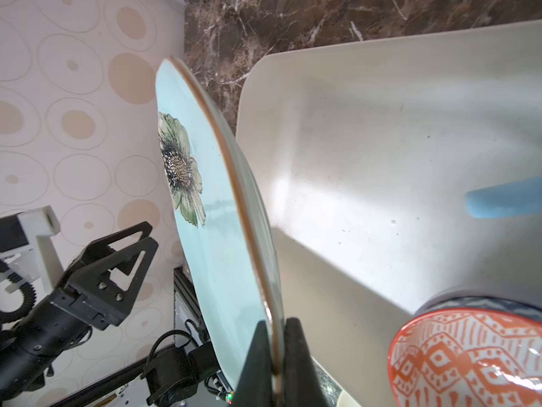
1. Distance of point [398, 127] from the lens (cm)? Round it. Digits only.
21
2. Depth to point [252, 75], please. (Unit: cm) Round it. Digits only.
25
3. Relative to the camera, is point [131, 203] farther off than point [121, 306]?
Yep.
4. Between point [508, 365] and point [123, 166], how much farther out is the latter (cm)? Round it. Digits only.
46
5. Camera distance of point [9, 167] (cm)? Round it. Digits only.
48
